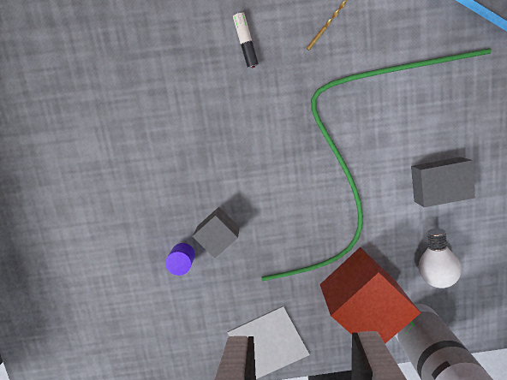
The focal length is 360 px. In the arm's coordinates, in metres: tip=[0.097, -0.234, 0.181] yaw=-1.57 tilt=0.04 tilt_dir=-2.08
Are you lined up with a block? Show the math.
Block: at (443, 181)
Where the gripper would land: (273, 193)
Error right in the image ≈ 0.159 m
Error up in the image ≈ 0.010 m
Image right, in the arm's axes = (cos(yaw), sin(yaw)) = (cos(-1.57), sin(-1.57)) = (0.001, -1.000)
Image up, in the arm's axes = (-sin(yaw), cos(yaw)) = (1.000, 0.001)
Move = error right × image right + error up × image up = 0.159 × (0.001, -1.000) + 0.010 × (1.000, 0.001) = (0.010, -0.159) m
Target = tip + move = (0.097, -0.234) + (0.010, -0.159) = (0.107, -0.393) m
Distance to move = √(0.010² + (-0.159)²) = 0.159 m
Lined up (within 0.02 m)? 0.159 ≥ 0.02, so no
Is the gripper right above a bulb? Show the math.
Bulb: at (438, 261)
Where the gripper would land: (273, 193)
Error right in the image ≈ 0.156 m
Error up in the image ≈ -0.066 m
Image right, in the arm's axes = (cos(yaw), sin(yaw)) = (cos(-1.57), sin(-1.57)) = (0.001, -1.000)
Image up, in the arm's axes = (-sin(yaw), cos(yaw)) = (1.000, 0.001)
Move = error right × image right + error up × image up = 0.156 × (0.001, -1.000) + (-0.066) × (1.000, 0.001) = (-0.066, -0.156) m
Target = tip + move = (0.097, -0.234) + (-0.066, -0.156) = (0.031, -0.390) m
Distance to move = √((-0.066)² + (-0.156)²) = 0.169 m
Lined up (within 0.02 m)? 0.169 ≥ 0.02, so no
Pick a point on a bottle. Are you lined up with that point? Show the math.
Bottle: at (444, 359)
Where the gripper would land: (273, 193)
Error right in the image ≈ 0.140 m
Error up in the image ≈ -0.133 m
Image right, in the arm's axes = (cos(yaw), sin(yaw)) = (cos(-1.57), sin(-1.57)) = (0.001, -1.000)
Image up, in the arm's axes = (-sin(yaw), cos(yaw)) = (1.000, 0.001)
Move = error right × image right + error up × image up = 0.140 × (0.001, -1.000) + (-0.133) × (1.000, 0.001) = (-0.133, -0.140) m
Target = tip + move = (0.097, -0.234) + (-0.133, -0.140) = (-0.036, -0.374) m
Distance to move = √((-0.133)² + (-0.140)²) = 0.193 m
Lined up (within 0.02 m)? 0.193 ≥ 0.02, so no
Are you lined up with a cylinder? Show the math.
Cylinder: at (180, 259)
Where the gripper would land: (273, 193)
Error right in the image ≈ -0.091 m
Error up in the image ≈ -0.055 m
Image right, in the arm's axes = (cos(yaw), sin(yaw)) = (cos(-1.57), sin(-1.57)) = (0.001, -1.000)
Image up, in the arm's axes = (-sin(yaw), cos(yaw)) = (1.000, 0.001)
Move = error right × image right + error up × image up = -0.091 × (0.001, -1.000) + (-0.055) × (1.000, 0.001) = (-0.055, 0.091) m
Target = tip + move = (0.097, -0.234) + (-0.055, 0.091) = (0.042, -0.143) m
Distance to move = √((-0.055)² + 0.091²) = 0.106 m
Lined up (within 0.02 m)? 0.106 ≥ 0.02, so no
